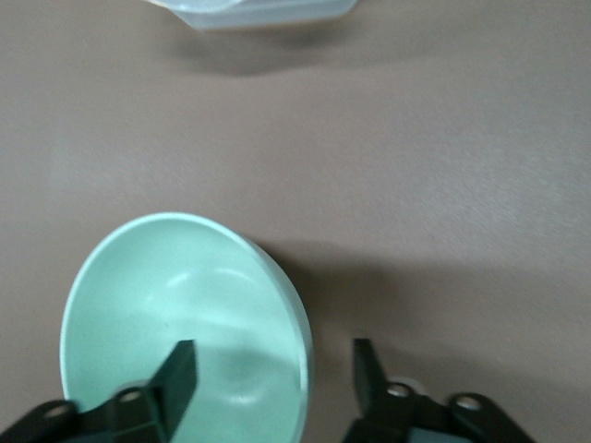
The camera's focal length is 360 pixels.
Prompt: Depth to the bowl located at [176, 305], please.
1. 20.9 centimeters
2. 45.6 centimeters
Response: 1

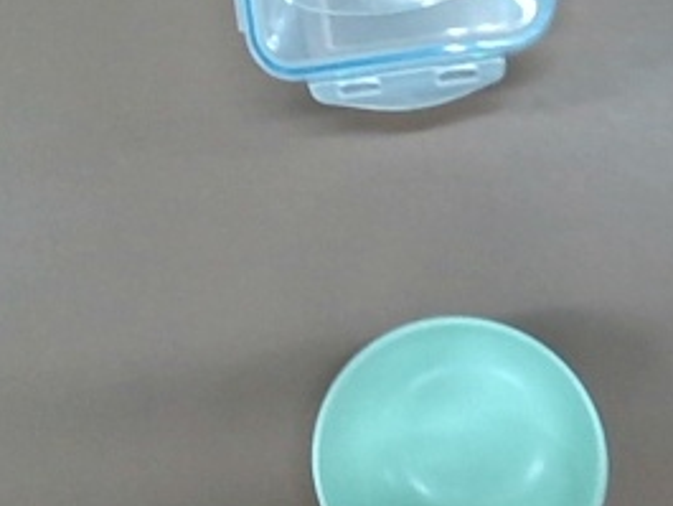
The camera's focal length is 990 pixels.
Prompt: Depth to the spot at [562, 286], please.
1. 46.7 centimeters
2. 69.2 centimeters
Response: 1

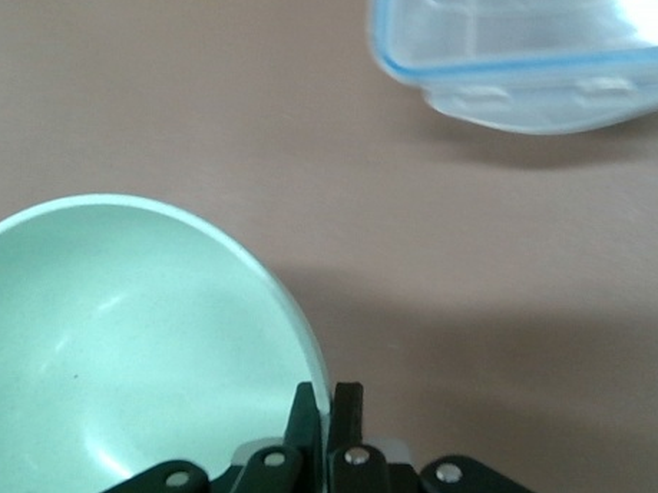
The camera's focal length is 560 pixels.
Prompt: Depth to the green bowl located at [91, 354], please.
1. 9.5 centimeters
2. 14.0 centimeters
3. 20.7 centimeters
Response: 3

